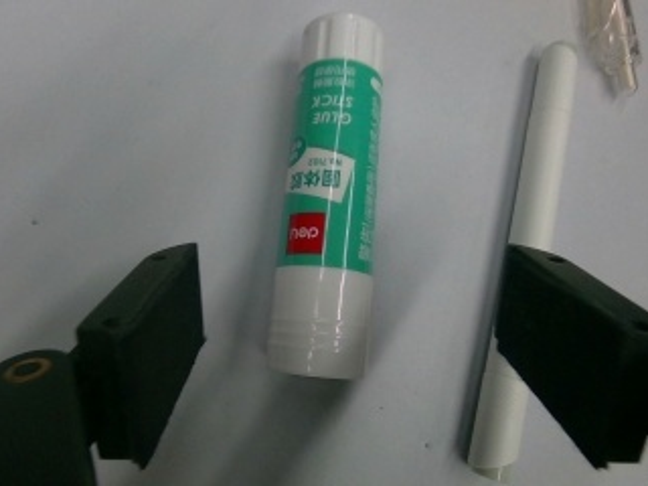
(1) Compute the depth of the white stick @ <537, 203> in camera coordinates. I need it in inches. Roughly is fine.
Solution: 6 in
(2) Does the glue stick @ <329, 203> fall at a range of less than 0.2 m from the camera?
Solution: Yes
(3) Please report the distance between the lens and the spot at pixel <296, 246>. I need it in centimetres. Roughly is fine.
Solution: 11 cm
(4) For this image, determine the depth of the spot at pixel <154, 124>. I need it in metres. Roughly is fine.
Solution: 0.13 m
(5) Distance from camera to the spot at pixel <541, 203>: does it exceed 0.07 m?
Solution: Yes
